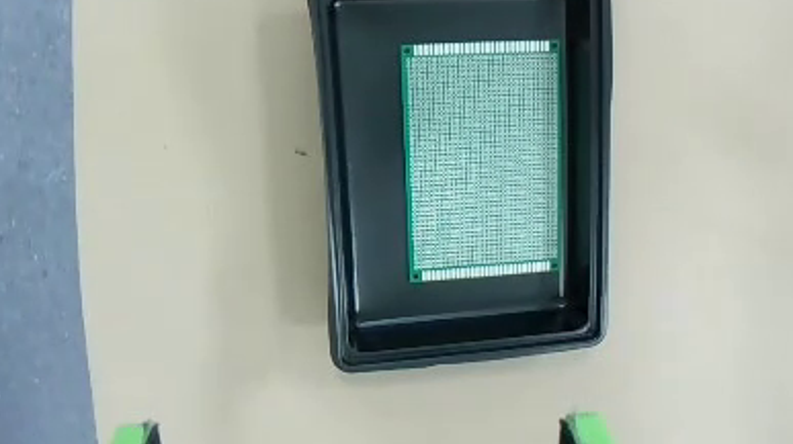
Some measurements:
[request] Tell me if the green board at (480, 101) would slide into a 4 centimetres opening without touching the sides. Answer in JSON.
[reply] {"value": false}
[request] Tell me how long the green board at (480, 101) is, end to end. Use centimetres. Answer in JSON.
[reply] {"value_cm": 11.9}
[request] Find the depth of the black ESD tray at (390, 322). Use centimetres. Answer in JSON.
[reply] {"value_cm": 37.6}
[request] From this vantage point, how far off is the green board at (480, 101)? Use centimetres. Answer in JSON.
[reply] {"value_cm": 35.3}
